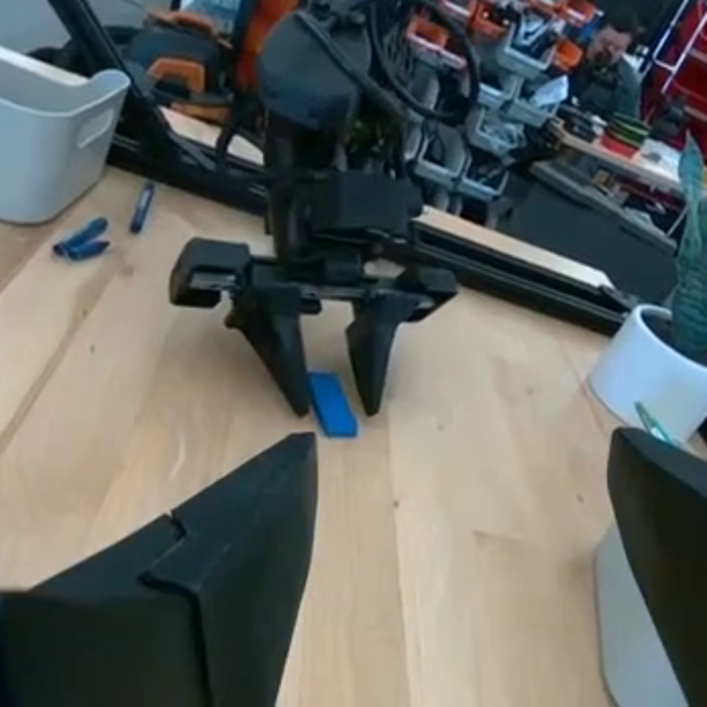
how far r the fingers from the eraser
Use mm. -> 297 millimetres
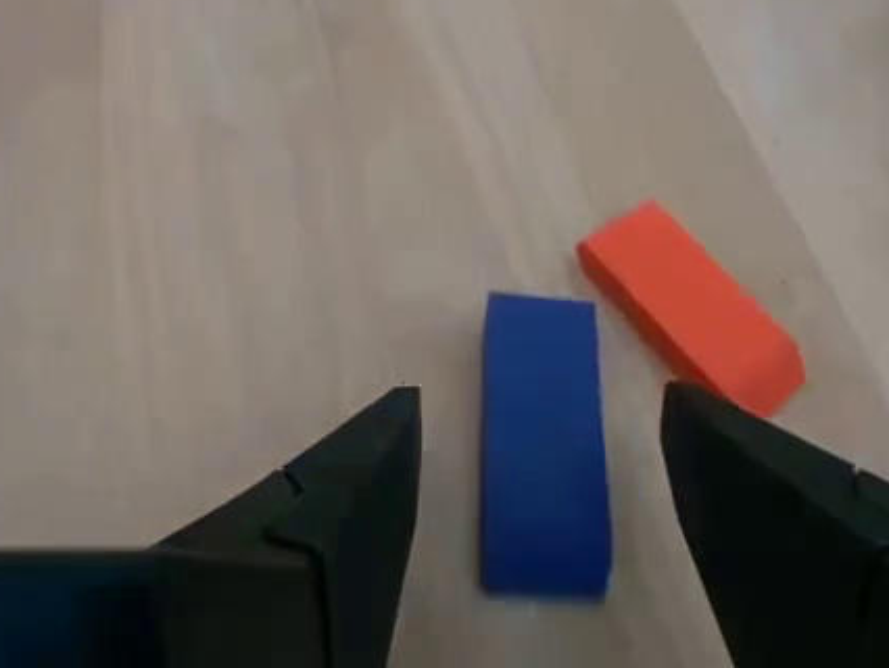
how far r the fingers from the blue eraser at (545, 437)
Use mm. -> 5 millimetres
